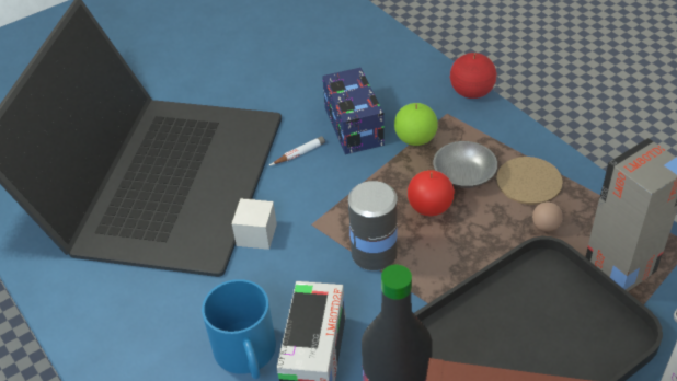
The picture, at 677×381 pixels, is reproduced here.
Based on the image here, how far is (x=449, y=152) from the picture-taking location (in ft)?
4.488

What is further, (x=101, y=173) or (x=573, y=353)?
(x=101, y=173)

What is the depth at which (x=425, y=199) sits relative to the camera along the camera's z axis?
125.8cm

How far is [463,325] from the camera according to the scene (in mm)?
1157

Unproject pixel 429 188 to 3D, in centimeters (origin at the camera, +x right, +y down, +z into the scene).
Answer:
(13.2, -0.2, 125.7)

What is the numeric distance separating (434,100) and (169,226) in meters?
0.499

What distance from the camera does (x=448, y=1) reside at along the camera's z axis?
9.028 ft

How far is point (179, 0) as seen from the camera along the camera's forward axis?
173.1 cm

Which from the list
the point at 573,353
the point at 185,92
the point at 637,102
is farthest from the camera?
the point at 637,102

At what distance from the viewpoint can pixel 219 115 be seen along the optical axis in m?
1.467

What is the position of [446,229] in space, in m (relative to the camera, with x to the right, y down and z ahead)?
(0.159, 0.057, 1.280)

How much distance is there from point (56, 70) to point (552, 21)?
1.757 m

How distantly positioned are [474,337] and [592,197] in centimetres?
32.1

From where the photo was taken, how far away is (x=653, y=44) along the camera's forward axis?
2551mm

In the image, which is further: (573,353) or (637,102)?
(637,102)

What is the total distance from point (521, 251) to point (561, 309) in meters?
0.104

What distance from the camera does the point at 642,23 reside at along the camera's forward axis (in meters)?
2.624
